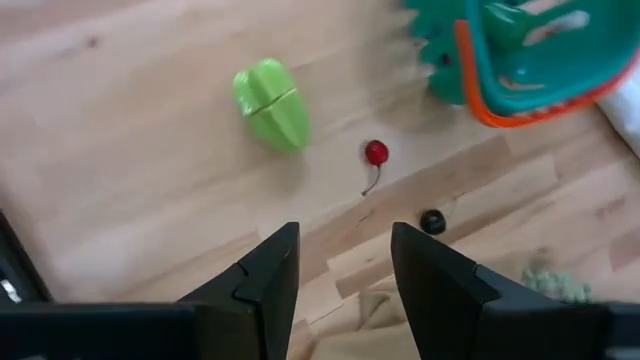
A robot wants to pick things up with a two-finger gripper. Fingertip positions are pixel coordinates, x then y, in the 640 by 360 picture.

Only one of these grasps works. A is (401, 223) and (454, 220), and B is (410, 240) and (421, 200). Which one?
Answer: A

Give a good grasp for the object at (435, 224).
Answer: [[422, 237], [436, 199]]

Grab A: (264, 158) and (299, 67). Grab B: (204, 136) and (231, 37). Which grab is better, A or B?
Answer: A

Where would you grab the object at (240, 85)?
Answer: [[235, 128], [307, 97]]

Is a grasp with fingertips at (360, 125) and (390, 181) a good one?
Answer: Yes

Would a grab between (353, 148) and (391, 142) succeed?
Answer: No

